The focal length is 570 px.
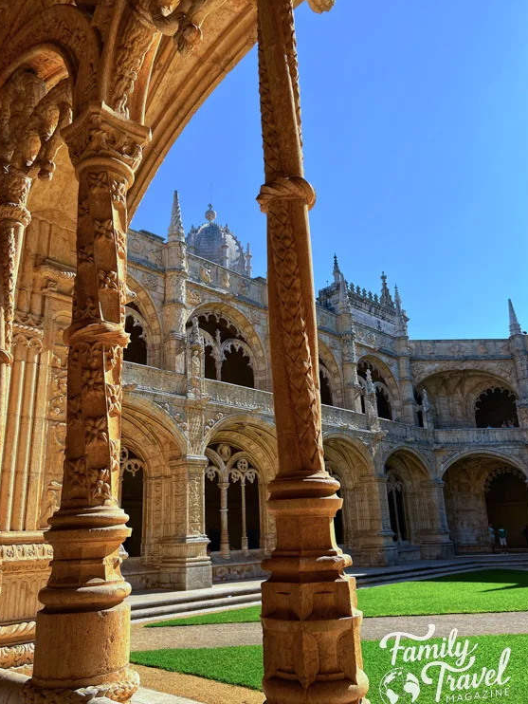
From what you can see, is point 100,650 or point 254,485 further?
point 254,485

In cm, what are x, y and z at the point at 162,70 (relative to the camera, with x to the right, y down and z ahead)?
(-87, -241, 486)

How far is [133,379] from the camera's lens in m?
13.0

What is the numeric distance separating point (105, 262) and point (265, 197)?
3.23 ft

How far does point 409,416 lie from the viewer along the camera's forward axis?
22797 mm

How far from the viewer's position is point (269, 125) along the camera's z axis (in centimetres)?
262

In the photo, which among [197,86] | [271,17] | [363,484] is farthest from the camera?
[363,484]

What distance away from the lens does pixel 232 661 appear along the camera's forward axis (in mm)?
5372

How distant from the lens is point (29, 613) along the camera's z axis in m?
4.73

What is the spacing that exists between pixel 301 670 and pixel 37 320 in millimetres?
4450

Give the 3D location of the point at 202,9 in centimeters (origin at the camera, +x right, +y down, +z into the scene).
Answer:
(-33, -186, 307)

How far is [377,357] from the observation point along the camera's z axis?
22824 millimetres

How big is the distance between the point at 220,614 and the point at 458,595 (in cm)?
442

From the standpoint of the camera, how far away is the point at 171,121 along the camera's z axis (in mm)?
5141

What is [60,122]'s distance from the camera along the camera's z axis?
4.90m

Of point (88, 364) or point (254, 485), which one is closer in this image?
point (88, 364)

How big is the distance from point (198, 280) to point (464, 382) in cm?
1453

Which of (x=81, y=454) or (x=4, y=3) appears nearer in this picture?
(x=81, y=454)

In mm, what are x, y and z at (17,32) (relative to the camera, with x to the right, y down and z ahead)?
(-2069, -2677, 4738)

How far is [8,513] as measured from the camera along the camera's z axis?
4.73 m

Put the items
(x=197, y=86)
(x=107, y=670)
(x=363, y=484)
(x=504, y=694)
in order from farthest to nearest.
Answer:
(x=363, y=484)
(x=197, y=86)
(x=504, y=694)
(x=107, y=670)

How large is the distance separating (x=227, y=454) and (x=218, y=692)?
12.0 meters

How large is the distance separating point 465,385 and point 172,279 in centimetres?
1573
